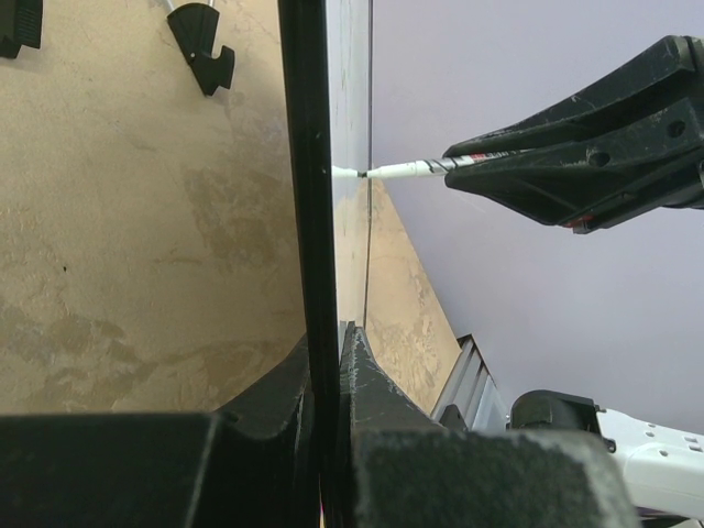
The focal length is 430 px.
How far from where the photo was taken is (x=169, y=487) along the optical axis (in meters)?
0.034

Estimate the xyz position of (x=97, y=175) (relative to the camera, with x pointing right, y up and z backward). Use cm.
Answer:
(-14.7, 5.2, -23.8)

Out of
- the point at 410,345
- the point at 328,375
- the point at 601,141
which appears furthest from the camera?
the point at 410,345

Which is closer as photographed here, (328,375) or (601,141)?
(328,375)

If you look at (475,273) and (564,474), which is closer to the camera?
(564,474)

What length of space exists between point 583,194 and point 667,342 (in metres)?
0.461

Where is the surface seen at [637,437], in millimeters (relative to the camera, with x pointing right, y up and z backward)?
(224, -136, -341)

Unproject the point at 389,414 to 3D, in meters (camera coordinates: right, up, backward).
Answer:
(0.006, -0.027, -0.078)

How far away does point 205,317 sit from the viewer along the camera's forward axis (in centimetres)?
26.3

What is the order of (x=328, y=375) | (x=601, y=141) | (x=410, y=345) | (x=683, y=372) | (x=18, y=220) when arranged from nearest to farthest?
(x=328, y=375), (x=18, y=220), (x=601, y=141), (x=410, y=345), (x=683, y=372)

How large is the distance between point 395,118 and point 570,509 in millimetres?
670

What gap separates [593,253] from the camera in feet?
1.936

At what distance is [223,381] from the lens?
10.10 inches

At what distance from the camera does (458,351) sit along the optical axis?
625mm

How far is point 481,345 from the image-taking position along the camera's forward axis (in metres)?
0.676

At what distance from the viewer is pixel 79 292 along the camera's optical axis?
20.5 centimetres

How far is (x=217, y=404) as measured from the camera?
0.806ft

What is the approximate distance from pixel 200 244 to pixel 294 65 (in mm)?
241

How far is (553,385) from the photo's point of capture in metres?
0.646

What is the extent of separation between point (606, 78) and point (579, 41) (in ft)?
1.335

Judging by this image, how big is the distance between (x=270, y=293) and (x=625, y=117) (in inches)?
9.91

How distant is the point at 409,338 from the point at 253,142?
27.5 cm

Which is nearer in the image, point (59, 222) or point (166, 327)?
point (59, 222)
